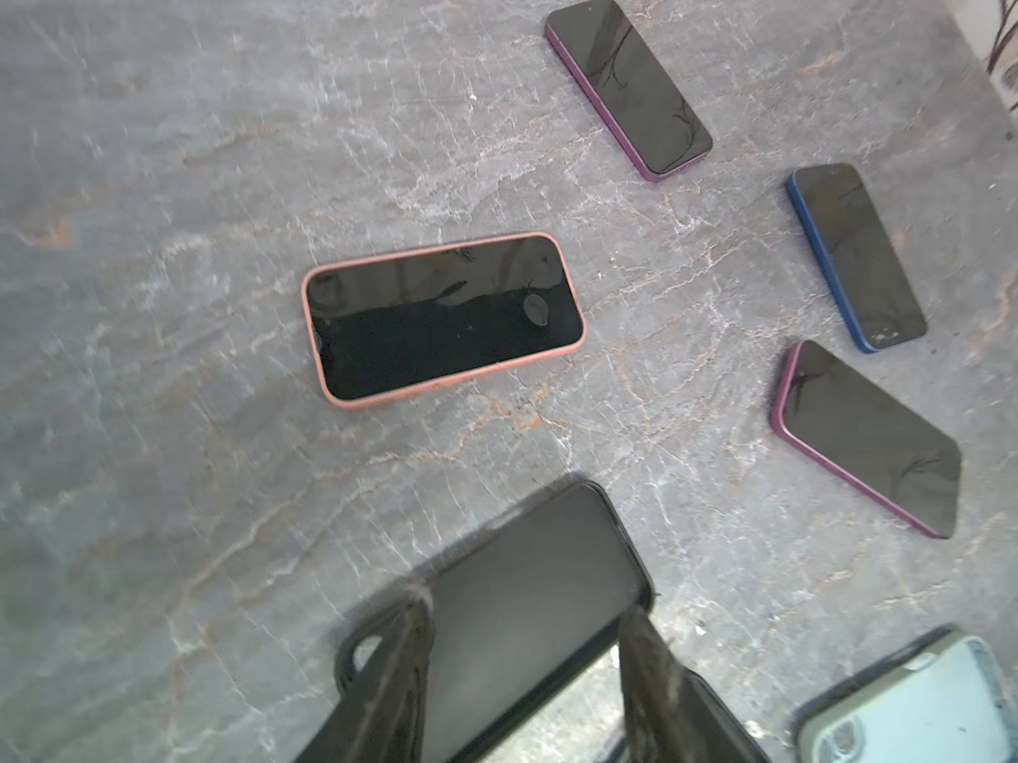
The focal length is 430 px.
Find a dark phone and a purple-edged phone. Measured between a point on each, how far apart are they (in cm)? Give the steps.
Dark phone: at (850, 241), depth ≈ 33.5 cm
Purple-edged phone: at (837, 417), depth ≈ 28.6 cm
Offset in the image plane ≈ 13.3 cm
Depth offset = 33.5 - 28.6 = 4.9 cm
Total distance = √(offset in the image plane² + depth offset²) = √(13.3² + 4.9²) = 14.2 cm
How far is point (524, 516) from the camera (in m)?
0.23
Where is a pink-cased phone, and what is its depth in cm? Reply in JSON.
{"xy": [440, 382], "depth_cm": 22.8}
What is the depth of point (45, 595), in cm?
17.7
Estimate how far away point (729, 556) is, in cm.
25.2
